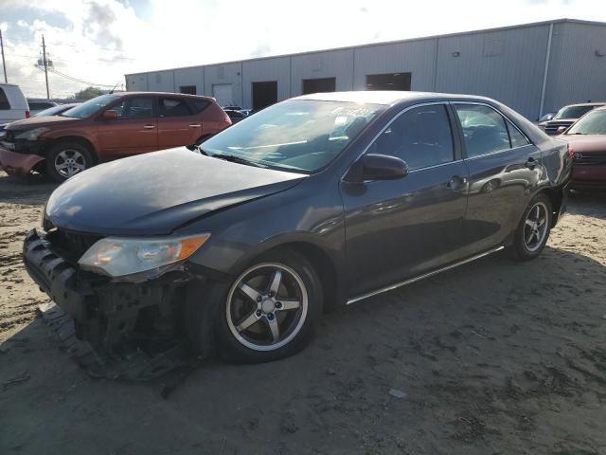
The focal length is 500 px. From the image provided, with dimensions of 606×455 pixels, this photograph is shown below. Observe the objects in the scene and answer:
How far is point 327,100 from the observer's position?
3971 millimetres

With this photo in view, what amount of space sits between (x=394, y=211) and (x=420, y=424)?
1.39m

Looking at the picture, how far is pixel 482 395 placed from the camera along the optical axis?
2703 mm

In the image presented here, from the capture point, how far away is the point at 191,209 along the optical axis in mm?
2635

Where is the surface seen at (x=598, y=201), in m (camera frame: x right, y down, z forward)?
(4.94, -0.43, 8.29)

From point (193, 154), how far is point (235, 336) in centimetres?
158

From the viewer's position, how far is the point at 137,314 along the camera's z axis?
2480mm

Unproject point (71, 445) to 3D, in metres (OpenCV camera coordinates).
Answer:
(-1.03, 0.97, 2.21)

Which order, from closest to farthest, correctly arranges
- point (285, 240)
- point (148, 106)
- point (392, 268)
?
point (285, 240) → point (392, 268) → point (148, 106)

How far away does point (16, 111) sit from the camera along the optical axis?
11.9 m

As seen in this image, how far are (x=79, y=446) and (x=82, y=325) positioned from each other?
57 cm

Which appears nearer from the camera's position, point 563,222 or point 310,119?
point 310,119

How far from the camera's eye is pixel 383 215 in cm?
327

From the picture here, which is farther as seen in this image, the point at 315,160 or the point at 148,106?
the point at 148,106

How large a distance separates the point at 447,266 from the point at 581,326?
3.33ft

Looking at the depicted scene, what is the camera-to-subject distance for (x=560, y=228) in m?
6.36

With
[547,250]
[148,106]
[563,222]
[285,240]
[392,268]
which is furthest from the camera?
[148,106]

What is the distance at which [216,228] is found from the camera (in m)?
2.57

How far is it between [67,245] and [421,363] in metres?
2.21

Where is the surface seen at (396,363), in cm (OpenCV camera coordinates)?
(56, 82, 300)

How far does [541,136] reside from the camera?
483 cm

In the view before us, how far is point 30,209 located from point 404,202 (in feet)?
18.4
